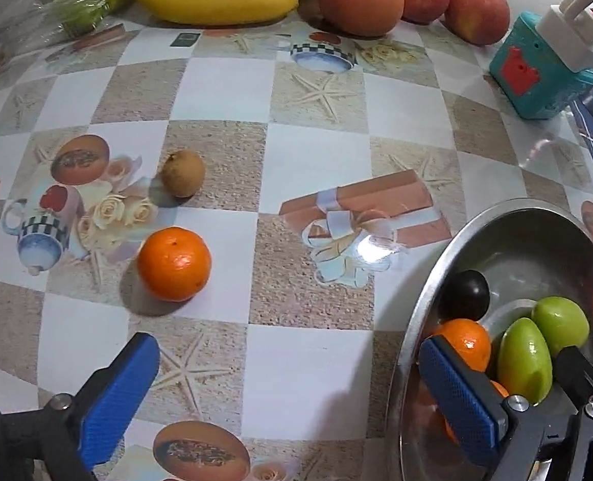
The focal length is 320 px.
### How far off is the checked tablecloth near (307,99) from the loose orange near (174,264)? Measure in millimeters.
141 millimeters

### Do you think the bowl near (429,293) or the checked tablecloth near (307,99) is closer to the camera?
the bowl

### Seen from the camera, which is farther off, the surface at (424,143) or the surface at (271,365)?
the surface at (424,143)

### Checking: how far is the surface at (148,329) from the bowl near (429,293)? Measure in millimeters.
144 millimeters

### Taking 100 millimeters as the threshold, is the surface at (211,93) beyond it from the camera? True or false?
true

